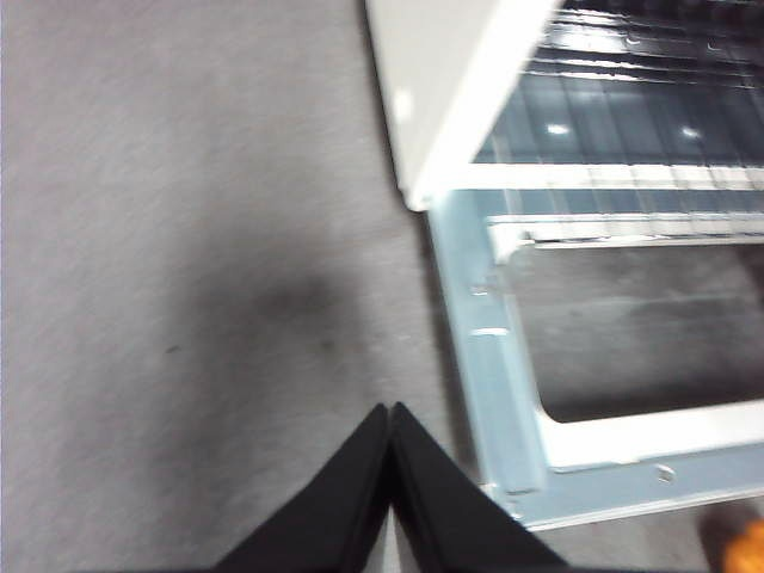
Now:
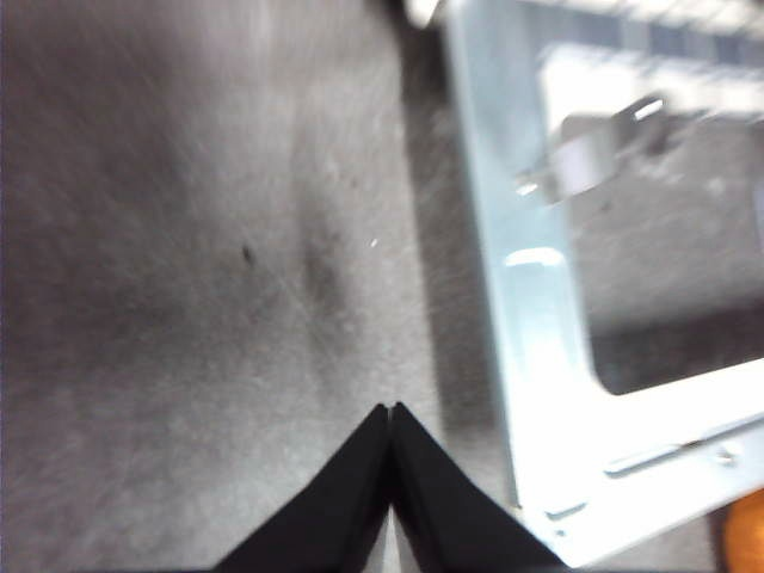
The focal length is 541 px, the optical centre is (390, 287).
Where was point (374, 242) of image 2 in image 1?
[403, 340]
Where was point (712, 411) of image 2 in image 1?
[646, 439]
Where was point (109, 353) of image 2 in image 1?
[248, 402]
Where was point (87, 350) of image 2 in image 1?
[237, 400]
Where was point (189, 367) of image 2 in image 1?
[291, 412]
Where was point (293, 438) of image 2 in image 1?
hidden
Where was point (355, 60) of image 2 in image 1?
[389, 236]
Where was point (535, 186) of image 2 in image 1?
[487, 292]
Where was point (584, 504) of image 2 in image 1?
[535, 489]
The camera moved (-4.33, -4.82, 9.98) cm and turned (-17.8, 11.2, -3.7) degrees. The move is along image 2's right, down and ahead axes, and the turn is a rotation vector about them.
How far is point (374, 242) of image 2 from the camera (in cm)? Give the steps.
Match in image 1: (403, 340)
Lens distortion: small
Without the rotation = (403, 340) rotated by (17.8, -11.2, 3.7) degrees = (297, 166)
Disparity in x = 297 − 374 = -77 px
Pixels from centre = 297 − 390 = -93 px
Depth = (focal length × move right − pixels from centre × move ahead) ÷ disparity = (541 × (-4.33) − (-93) × 9.98) ÷ (-77) = (-2342.53 − (-928.14)) ÷ (-77) = -1414.39 ÷ (-77) = 18.4 cm
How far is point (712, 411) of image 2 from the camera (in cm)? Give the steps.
Match in image 1: (646, 439)
Lens distortion: small
Without the rotation = (646, 439) rotated by (17.8, -11.2, 3.7) degrees = (515, 274)
Disparity in x = 515 − 712 = -197 px
Pixels from centre = 515 − 390 = 125 px
Depth = (focal length × move right − pixels from centre × move ahead) ÷ disparity = (541 × (-4.33) − 125 × 9.98) ÷ (-197) = (-2342.53 − 1247.5) ÷ (-197) = -3590.03 ÷ (-197) = 18.2 cm
